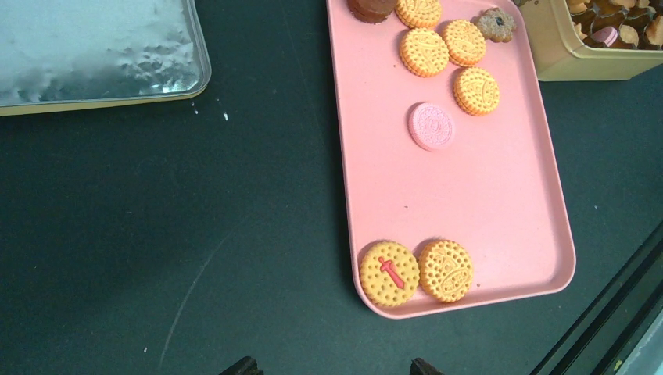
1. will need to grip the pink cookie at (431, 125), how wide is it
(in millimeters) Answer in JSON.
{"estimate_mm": 43}
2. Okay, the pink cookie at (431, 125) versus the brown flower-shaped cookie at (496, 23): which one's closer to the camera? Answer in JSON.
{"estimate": "pink cookie"}
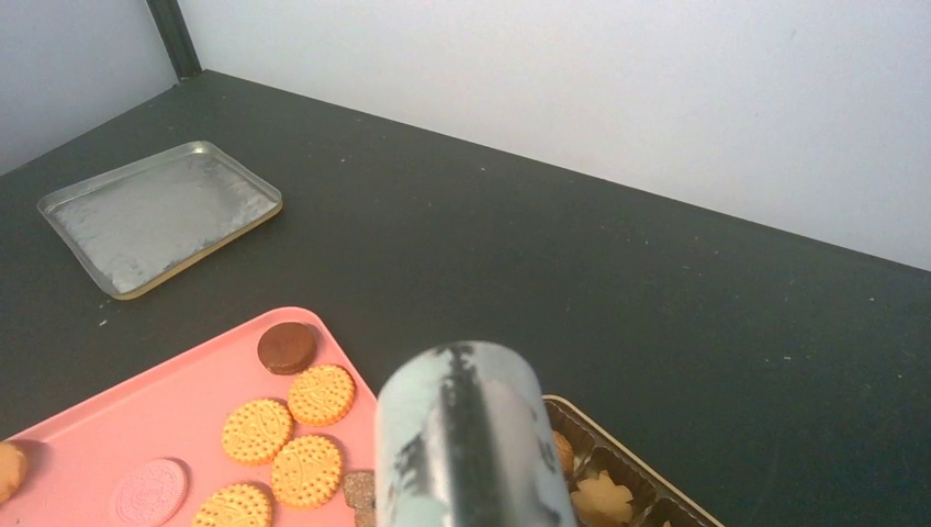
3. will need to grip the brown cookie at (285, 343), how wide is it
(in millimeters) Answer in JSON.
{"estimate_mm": 43}
